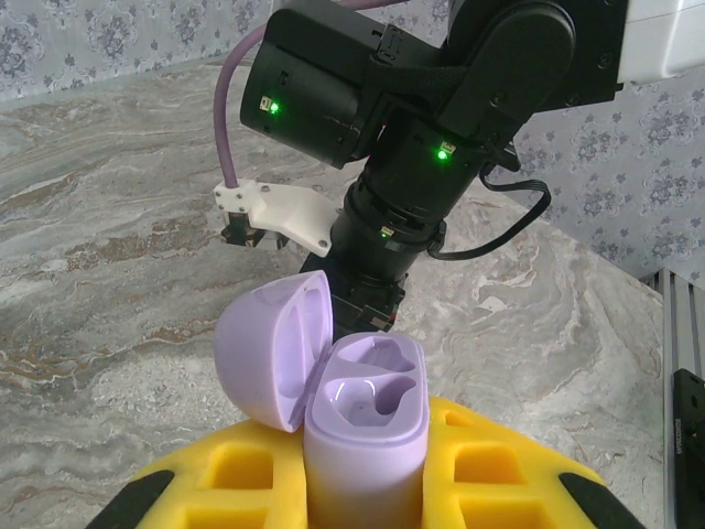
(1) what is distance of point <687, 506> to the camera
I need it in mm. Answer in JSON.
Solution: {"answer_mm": 365}
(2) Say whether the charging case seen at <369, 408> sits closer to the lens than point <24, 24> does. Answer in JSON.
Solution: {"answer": true}
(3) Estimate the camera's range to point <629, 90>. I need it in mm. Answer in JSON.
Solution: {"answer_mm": 560}
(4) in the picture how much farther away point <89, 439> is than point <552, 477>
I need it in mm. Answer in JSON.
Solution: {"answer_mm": 200}
